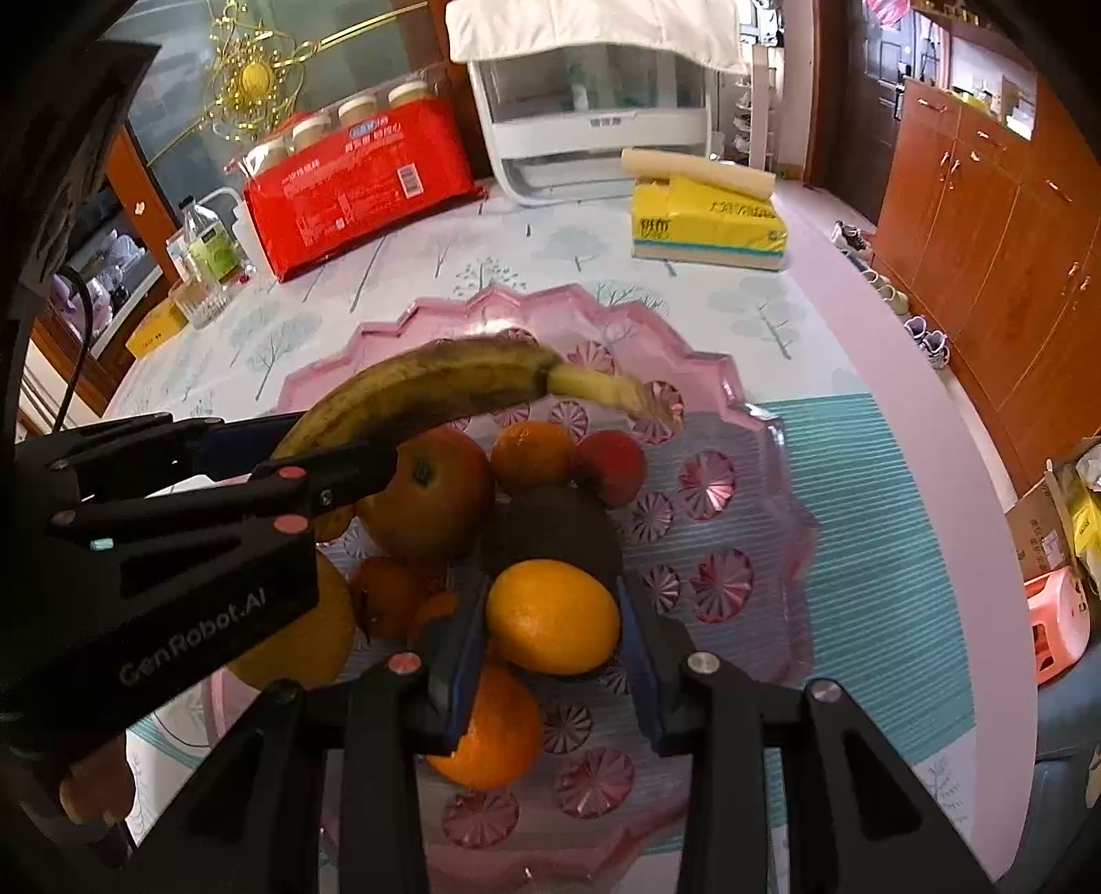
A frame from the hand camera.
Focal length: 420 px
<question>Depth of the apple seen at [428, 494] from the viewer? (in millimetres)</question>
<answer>170 millimetres</answer>
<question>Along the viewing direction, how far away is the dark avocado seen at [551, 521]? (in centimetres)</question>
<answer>15.3 centimetres</answer>
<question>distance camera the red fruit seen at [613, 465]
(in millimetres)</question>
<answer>169 millimetres</answer>
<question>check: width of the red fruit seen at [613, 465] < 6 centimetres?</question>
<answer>yes</answer>
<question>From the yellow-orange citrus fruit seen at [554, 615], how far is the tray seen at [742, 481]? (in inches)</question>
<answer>3.7 inches</answer>
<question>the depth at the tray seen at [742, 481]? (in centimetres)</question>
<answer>14.9 centimetres</answer>
